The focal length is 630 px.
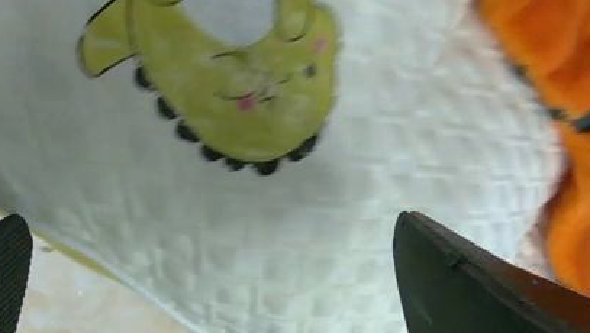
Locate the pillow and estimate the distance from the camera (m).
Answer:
[270,177], 0.156 m

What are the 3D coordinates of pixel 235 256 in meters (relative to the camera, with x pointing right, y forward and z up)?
(-0.016, 0.163, -0.023)

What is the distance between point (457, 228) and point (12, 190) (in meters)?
0.129

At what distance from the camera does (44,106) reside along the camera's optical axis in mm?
131

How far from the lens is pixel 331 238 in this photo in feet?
0.557

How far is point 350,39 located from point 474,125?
59mm

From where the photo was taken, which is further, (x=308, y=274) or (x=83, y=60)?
(x=308, y=274)

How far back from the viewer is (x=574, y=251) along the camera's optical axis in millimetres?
281

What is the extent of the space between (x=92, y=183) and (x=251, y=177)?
39mm

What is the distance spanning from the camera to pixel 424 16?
0.539ft

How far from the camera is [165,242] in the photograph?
0.157 metres

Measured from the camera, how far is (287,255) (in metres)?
0.167

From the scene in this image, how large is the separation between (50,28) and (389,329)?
0.140 metres

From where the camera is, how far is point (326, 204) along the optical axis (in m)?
0.165

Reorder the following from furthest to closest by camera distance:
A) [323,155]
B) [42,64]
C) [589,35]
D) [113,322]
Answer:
[113,322] → [589,35] → [323,155] → [42,64]

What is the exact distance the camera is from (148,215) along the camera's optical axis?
151 millimetres

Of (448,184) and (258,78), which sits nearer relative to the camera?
(258,78)

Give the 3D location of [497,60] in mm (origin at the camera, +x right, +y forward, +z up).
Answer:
(60, 195, 32)
